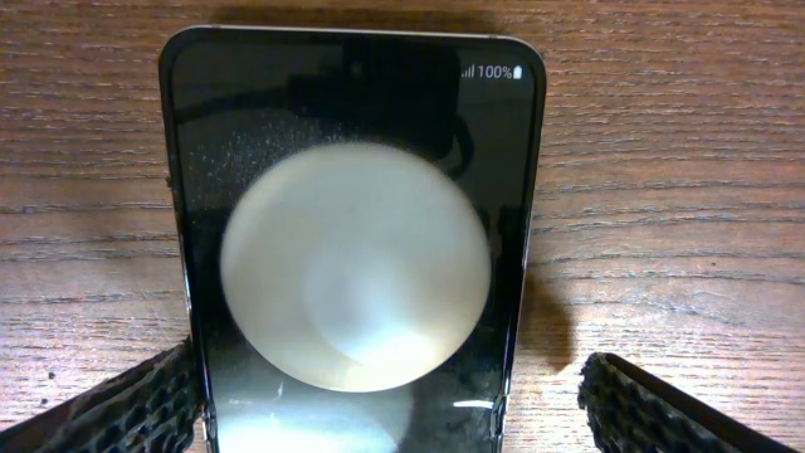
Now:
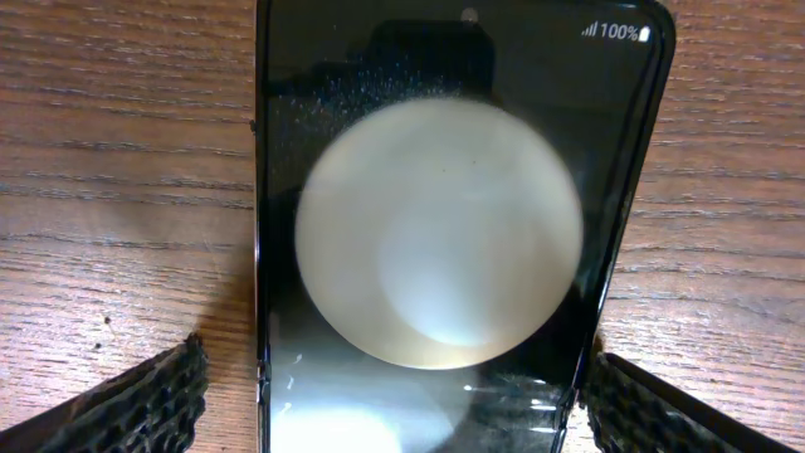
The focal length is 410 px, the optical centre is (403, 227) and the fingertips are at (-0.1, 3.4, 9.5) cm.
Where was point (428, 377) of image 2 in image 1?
[367, 398]
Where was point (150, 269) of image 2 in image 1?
[90, 322]
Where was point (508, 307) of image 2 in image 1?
[434, 328]
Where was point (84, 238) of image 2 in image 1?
[21, 298]
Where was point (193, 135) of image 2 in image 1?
[118, 192]
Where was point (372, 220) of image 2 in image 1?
[293, 260]
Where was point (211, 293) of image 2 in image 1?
[153, 339]
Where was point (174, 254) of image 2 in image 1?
[112, 305]
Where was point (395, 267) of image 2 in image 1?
[320, 301]
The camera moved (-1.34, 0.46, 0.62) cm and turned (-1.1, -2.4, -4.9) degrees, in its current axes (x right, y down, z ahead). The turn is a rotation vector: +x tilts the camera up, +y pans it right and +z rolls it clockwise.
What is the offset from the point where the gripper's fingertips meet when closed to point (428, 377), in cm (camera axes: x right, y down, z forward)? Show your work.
Match in image 1: (367, 398)
Lens distortion: small
With the camera's turn undone = (367, 398) rotated by (1.1, 2.4, 4.9) degrees = (370, 385)
Disparity in x = 370 − 428 = -58 px
Pixels from centre = 370 − 403 = -33 px
Depth = (focal length × move right − pixels from centre × move ahead) / disparity = (410 × (-1.34) − (-33) × 0.62) / (-58) = (-549.4 − (-20.46)) / (-58) = -528.94 / (-58) = 9.1 cm
Right of the camera = (x − centre x) × depth / focal length = (428 − 403) × 9.1 / 410 = 0.6 cm
Down from the camera = (y − centre y) × depth / focal length = (377 − 227) × 9.1 / 410 = 3.3 cm
From the fingertips = (right, down, depth) − fingertips = (0.6, 3.3, 9.1) − (-0.1, 3.4, 9.5) = (0.7, -0.1, -0.4) cm
Is that point where the fingertips would close? yes
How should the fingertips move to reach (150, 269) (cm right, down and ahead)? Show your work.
Match in image 1: (90, 322)
Lens distortion: small
With the camera's turn undone = (90, 322) rotated by (1.1, 2.4, 4.9) degrees = (111, 286)
Disparity in x = 111 − 150 = -39 px
Pixels from centre = 111 − 403 = -292 px
Depth = (focal length × move right − pixels from centre × move ahead) / disparity = (410 × (-1.34) − (-292) × 0.62) / (-39) = (-549.4 − (-181.04)) / (-39) = -368.36 / (-39) = 9.4 cm
Right of the camera = (x − centre x) × depth / focal length = (150 − 403) × 9.4 / 410 = -5.8 cm
Down from the camera = (y − centre y) × depth / focal length = (269 − 227) × 9.4 / 410 = 1.0 cm
From the fingertips = (right, down, depth) − fingertips = (-5.8, 1.0, 9.4) − (-0.1, 3.4, 9.5) = (-5.7, -2.4, -0.1) cm
Is that point where the fingertips would close? no
